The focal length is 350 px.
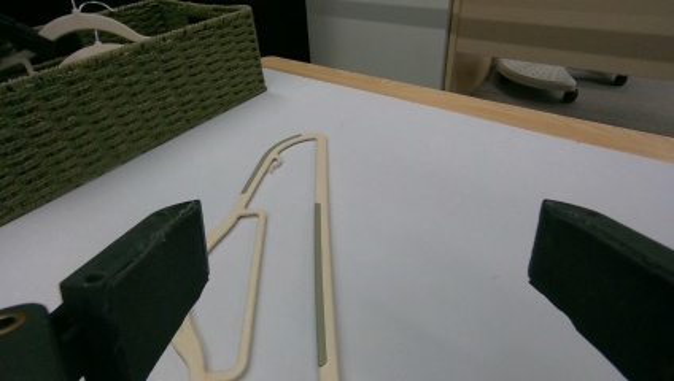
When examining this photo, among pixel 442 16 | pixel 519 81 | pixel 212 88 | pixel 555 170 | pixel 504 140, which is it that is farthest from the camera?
pixel 519 81

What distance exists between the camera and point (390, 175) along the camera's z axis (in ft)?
1.147

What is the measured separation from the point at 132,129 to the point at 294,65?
13.94 inches

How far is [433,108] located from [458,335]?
1.015ft

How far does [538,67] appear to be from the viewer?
1.721m

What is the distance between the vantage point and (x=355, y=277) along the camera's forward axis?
258 millimetres

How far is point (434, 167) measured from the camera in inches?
13.86

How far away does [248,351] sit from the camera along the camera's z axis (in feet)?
0.721

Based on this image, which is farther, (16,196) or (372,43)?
(372,43)

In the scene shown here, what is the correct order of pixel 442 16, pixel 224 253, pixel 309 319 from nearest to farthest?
pixel 309 319 → pixel 224 253 → pixel 442 16

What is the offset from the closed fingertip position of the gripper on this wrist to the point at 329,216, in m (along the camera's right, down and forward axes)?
(-0.015, 0.017, 0.199)

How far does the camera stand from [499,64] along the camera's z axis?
1.781m

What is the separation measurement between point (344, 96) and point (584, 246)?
45.5 cm

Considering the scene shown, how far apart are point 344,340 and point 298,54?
1.443 metres

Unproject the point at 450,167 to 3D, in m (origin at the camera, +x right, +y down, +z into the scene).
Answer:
(0.116, -0.023, 0.350)

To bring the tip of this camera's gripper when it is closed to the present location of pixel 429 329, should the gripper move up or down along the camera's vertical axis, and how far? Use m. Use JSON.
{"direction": "down", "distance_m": 0.083}

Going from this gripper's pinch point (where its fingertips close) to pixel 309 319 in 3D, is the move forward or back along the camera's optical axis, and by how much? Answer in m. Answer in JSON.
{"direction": "forward", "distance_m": 0.122}

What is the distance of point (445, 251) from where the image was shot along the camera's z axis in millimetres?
269

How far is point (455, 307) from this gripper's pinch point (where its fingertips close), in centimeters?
15.7

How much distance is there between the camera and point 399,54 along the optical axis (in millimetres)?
1535

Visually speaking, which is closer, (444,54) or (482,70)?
(444,54)

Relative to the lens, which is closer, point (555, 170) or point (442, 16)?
point (555, 170)

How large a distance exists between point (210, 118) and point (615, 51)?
1299 millimetres

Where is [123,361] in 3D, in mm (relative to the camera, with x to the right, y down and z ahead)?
(-37, 30, 60)

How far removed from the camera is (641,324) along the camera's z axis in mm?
66

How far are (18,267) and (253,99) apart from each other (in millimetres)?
339

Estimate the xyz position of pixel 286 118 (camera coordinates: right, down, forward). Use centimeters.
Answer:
(-6.6, -9.7, 46.4)
